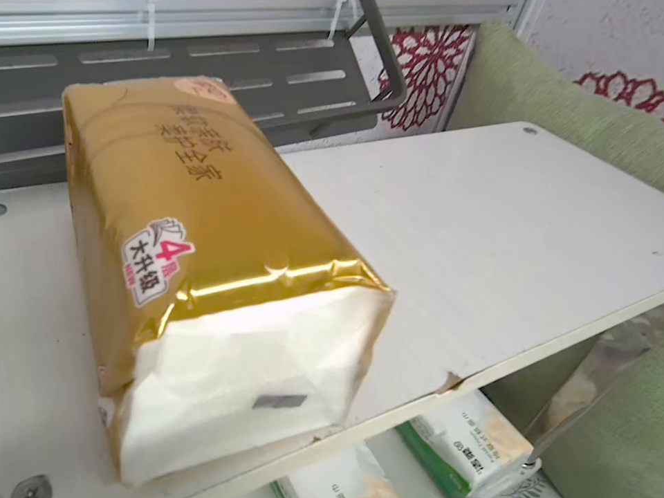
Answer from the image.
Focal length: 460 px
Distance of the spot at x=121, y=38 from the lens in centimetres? 31
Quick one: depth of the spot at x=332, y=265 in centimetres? 14
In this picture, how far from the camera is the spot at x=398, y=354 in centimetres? 21
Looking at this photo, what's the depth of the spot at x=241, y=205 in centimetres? 15
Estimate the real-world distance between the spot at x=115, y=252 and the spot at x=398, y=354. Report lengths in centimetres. 13
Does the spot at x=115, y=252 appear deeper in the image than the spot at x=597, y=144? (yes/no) no
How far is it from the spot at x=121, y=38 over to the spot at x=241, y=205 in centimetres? 24
